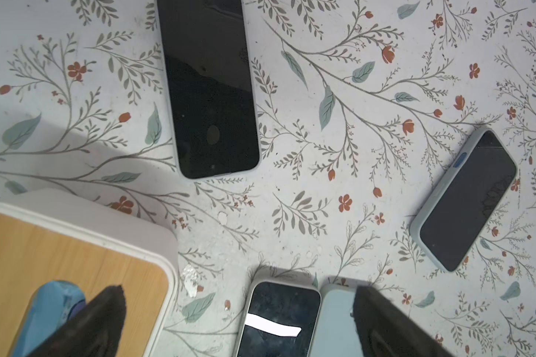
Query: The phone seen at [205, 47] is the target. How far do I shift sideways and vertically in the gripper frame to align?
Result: Aligning the claw with the phone seen at [205, 47] in the end effector's frame takes 3.1 centimeters left and 7.2 centimeters up.
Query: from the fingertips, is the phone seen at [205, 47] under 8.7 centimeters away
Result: No
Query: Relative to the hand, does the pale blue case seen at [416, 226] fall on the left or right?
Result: Relative to the end effector, the pale blue case seen at [416, 226] falls on the right.
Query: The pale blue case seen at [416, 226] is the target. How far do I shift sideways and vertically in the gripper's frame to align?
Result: In the gripper's own frame, pointing the fingers straight at the pale blue case seen at [416, 226] calls for a shift of 17.8 centimeters right and 8.4 centimeters down.
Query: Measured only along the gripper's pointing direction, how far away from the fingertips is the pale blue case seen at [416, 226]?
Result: The remaining forward travel before the fingers are even with the pale blue case seen at [416, 226] is 13.5 centimeters.
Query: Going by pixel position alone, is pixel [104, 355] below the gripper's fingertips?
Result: Yes.
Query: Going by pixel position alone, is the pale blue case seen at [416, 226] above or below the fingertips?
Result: The pale blue case seen at [416, 226] appears above the fingertips in the picture.
